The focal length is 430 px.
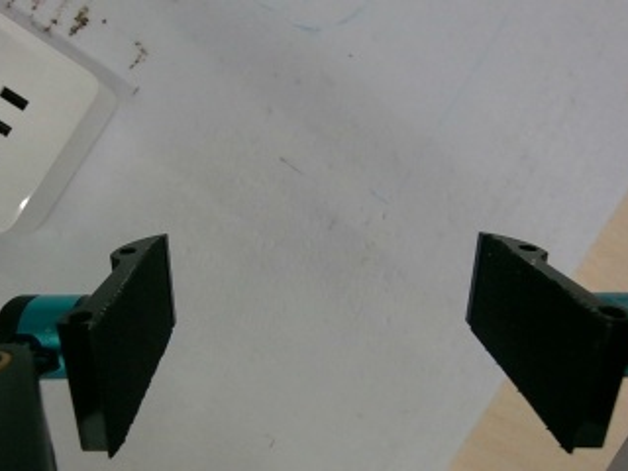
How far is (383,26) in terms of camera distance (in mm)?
237

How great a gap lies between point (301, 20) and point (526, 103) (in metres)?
0.138

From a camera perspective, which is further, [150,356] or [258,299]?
[258,299]

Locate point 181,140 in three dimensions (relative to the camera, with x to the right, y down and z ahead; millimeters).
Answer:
(-70, -50, 219)

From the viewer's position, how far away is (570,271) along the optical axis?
0.270 meters

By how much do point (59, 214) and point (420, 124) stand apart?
7.91 inches

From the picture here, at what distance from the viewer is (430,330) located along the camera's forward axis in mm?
255

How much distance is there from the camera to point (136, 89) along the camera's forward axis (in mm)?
213

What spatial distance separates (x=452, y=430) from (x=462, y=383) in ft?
0.096

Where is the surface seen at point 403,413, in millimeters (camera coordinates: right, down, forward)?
(52, 104, 256)

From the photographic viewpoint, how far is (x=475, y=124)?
0.252 m

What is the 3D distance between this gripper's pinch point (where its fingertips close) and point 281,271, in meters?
0.124

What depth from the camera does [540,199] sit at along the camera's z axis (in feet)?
0.862

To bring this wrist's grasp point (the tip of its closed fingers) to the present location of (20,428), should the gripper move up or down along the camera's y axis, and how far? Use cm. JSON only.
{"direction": "down", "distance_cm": 1.6}

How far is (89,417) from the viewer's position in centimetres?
6.6

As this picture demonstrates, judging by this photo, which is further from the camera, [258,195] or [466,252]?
[466,252]

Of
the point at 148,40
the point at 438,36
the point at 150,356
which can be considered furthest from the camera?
the point at 438,36

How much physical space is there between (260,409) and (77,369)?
0.627 feet

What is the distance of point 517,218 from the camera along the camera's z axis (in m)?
0.261

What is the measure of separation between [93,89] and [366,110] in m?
0.139

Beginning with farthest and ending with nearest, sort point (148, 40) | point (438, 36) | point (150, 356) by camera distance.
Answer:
point (438, 36) → point (148, 40) → point (150, 356)

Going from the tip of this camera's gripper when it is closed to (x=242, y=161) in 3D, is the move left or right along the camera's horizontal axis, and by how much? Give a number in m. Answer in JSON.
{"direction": "left", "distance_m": 0.037}

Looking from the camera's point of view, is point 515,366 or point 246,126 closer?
point 515,366

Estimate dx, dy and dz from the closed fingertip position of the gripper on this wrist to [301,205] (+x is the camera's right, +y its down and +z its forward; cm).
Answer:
(-0.6, -2.3, 12.2)

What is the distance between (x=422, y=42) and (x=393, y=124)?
4.8 cm

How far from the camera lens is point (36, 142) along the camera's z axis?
0.588 ft

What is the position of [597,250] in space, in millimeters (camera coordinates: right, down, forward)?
(180, 9, 288)
